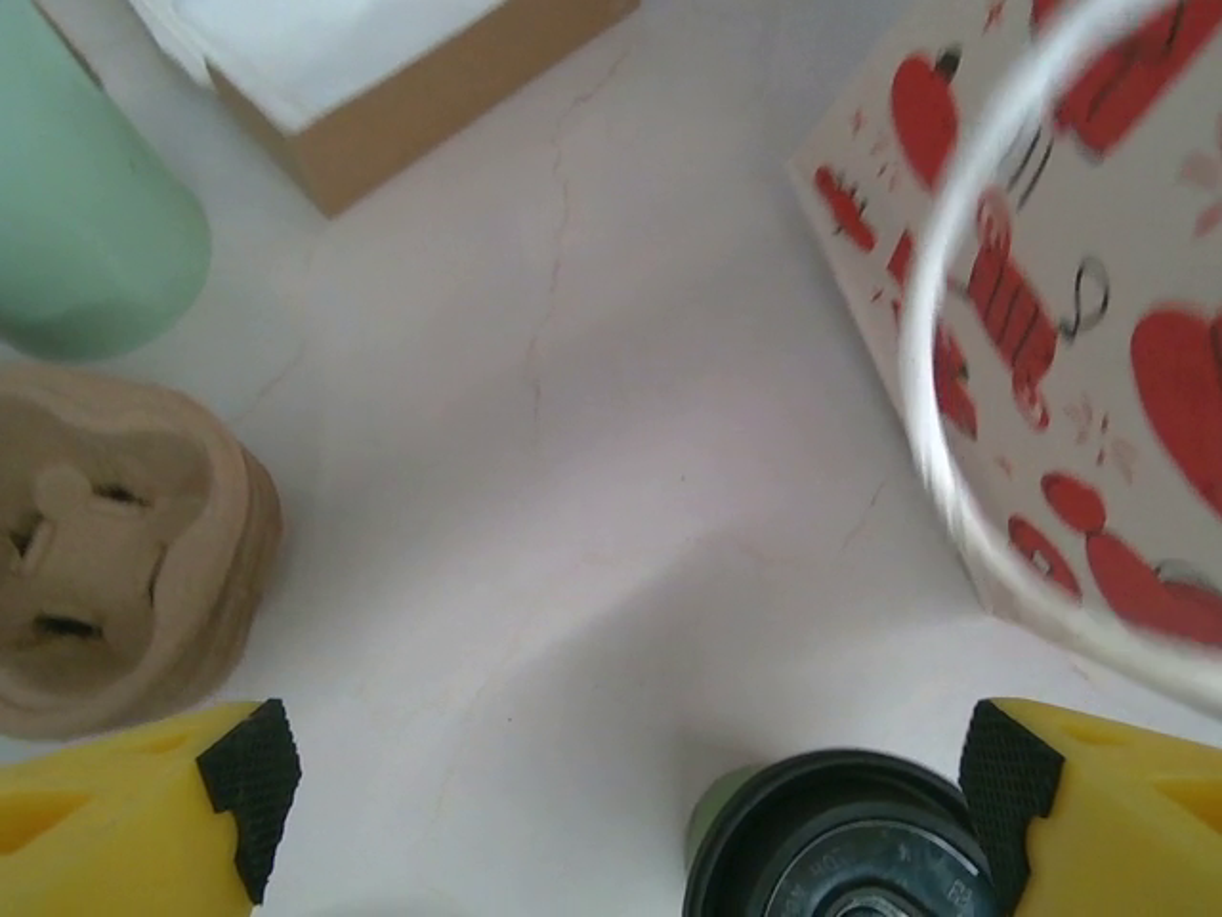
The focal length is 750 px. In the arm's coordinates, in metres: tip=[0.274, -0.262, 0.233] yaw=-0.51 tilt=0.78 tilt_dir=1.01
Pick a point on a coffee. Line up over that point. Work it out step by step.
Coffee: at (841, 849)
Spot straight below the gripper: (596, 724)
Gap right in the picture ≈ 0.055 m
Gap up in the picture ≈ -0.027 m
Picture right, in the arm's axes = (cos(yaw), sin(yaw)) = (cos(-0.51), sin(-0.51)) = (0.873, -0.488)
Picture up, in the arm's axes = (-sin(yaw), cos(yaw)) = (0.488, 0.873)
Move = gap right × picture right + gap up × picture up = 0.055 × (0.873, -0.488) + (-0.027) × (0.488, 0.873) = (0.035, -0.050) m
Goal = tip + move = (0.274, -0.262) + (0.035, -0.050) = (0.309, -0.312) m
Length of the move = √(0.035² + (-0.050)²) = 0.061 m
Already lined up (within 0.02 m)? 0.061 ≥ 0.02, so no
